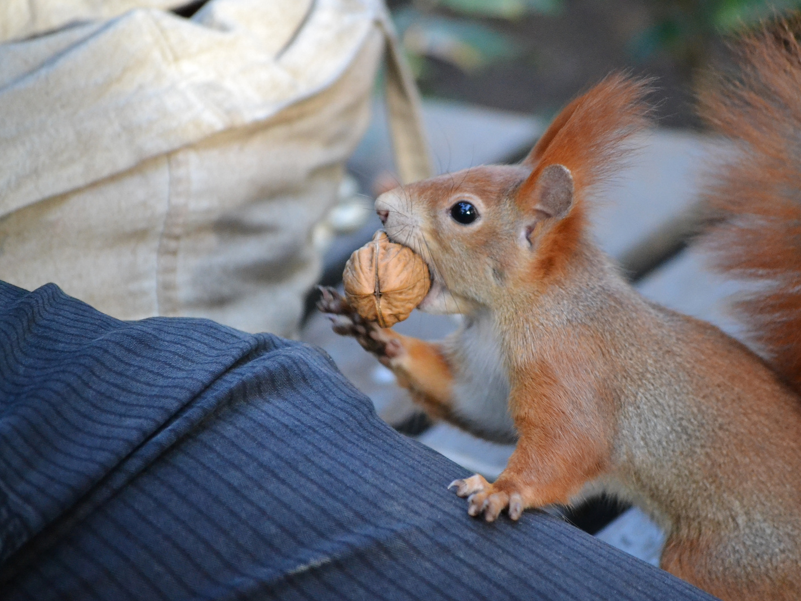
Prompt: How much is the width of the walnut?
Response: I'd put it at 3.4cm.

Prompt: In this picture, how far from the camera is the walnut?
Response: About 44.2cm from the camera.

